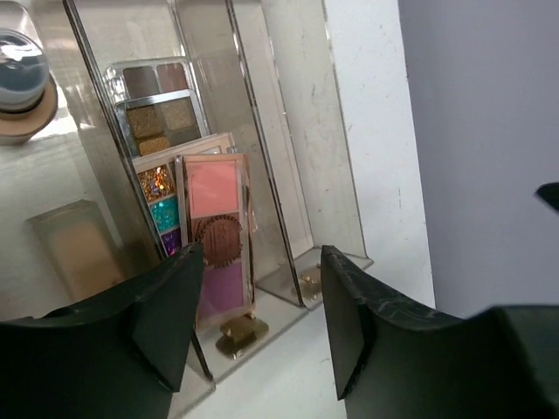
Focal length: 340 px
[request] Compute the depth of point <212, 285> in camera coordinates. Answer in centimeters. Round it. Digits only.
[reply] 21
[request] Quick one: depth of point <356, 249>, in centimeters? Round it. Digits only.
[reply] 29
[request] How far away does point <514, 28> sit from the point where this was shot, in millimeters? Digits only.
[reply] 358
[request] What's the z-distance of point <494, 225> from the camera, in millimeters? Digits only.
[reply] 455
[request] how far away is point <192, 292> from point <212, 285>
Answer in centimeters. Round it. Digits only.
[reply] 8
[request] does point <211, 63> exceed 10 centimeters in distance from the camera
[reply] yes
